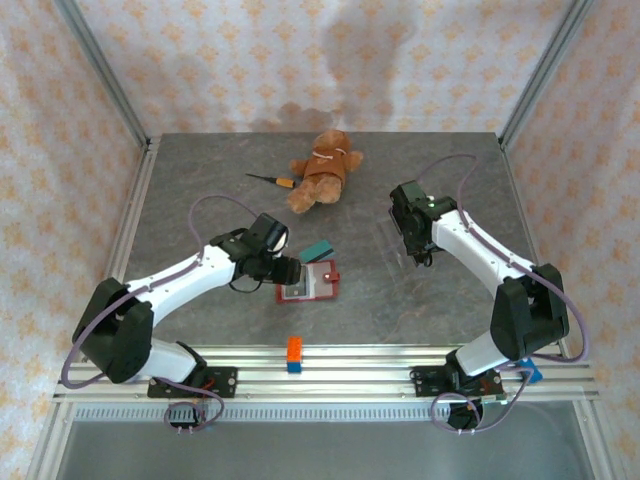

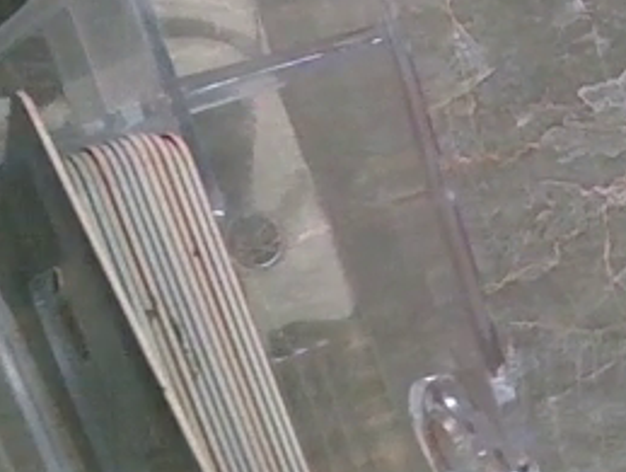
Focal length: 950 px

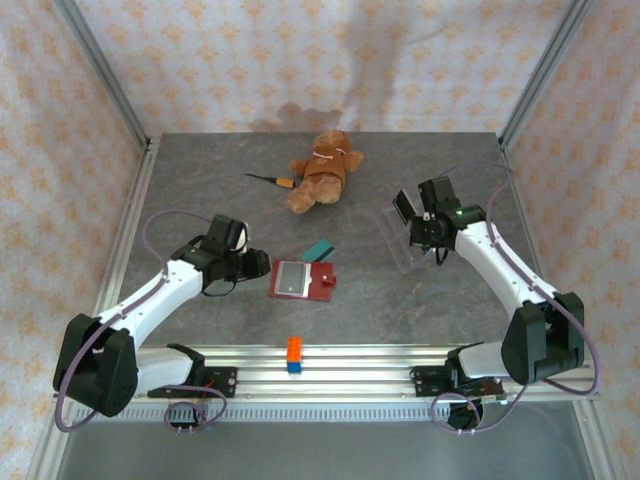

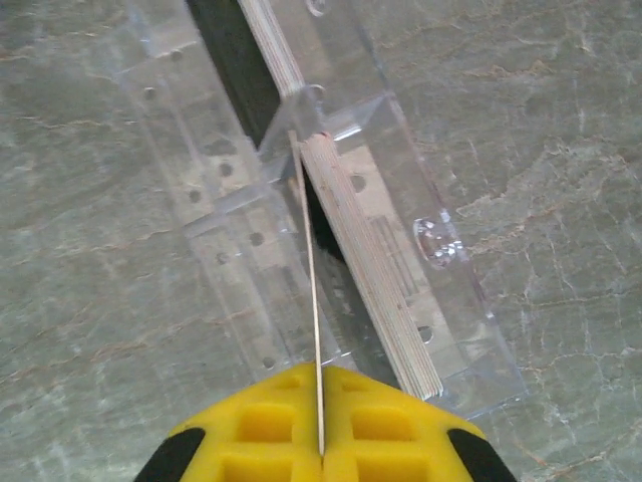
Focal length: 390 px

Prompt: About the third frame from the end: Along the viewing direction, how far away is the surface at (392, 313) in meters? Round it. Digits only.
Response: 0.19

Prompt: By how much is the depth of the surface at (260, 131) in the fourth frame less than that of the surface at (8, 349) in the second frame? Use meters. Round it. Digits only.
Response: 0.04

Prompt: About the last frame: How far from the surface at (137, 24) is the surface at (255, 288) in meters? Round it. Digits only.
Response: 0.16

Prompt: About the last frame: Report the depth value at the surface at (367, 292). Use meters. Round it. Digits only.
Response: 0.11

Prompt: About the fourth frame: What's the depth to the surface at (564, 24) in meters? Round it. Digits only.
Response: 0.22

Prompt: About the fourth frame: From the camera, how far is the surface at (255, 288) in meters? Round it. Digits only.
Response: 0.21

